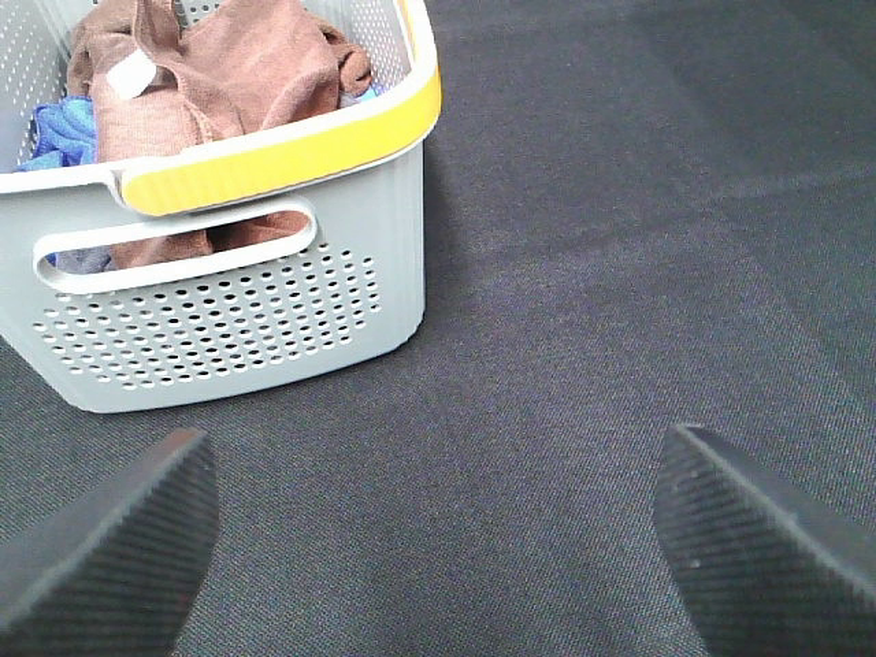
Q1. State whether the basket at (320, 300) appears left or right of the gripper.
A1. Left!

